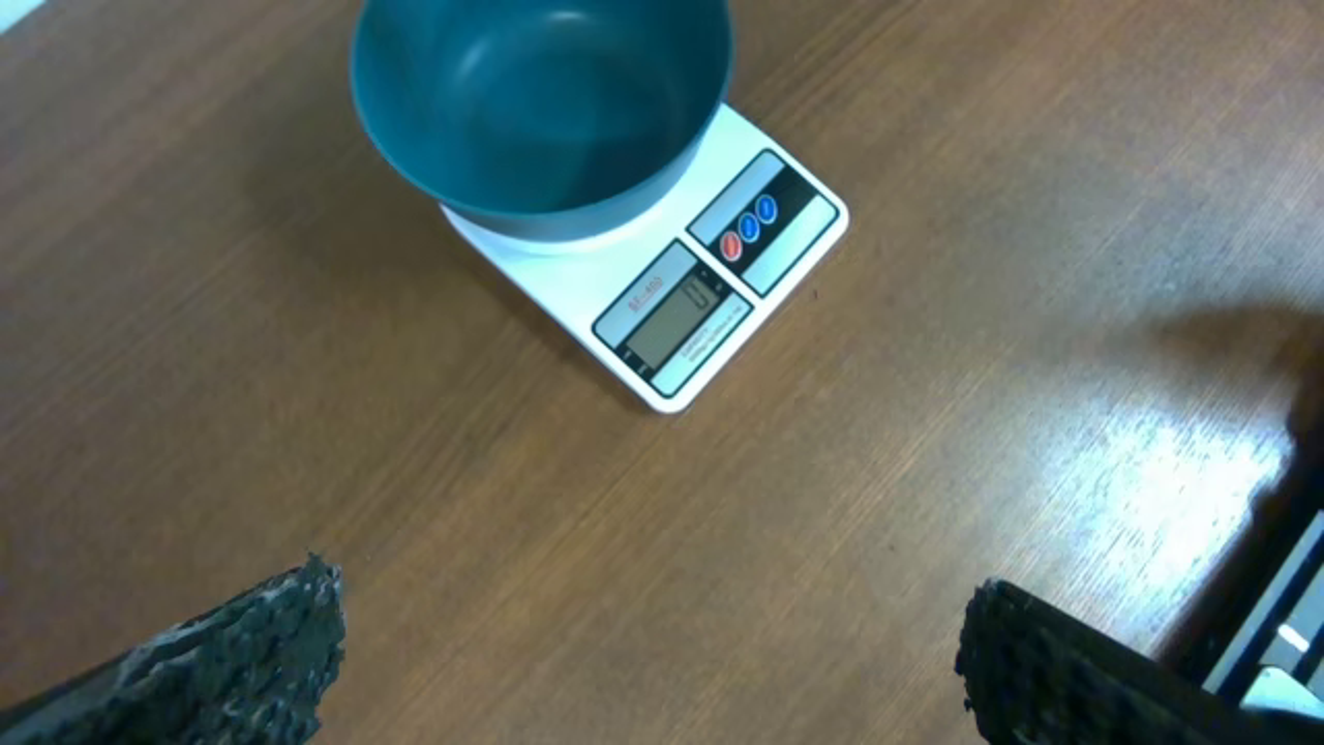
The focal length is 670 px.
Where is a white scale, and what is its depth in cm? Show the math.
Position in the image: (665, 288)
Edges: (555, 318), (740, 116)
Span in the image = √((740 − 555)² + (318 − 116)²) = 274 px
Physical span ≈ 15.2 cm
Depth = focal length × physical span / span in the image = 670 × 15.2 / 274 = 37.2 cm
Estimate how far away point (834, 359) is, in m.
0.36
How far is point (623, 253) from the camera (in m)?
0.35
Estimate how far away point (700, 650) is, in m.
0.33
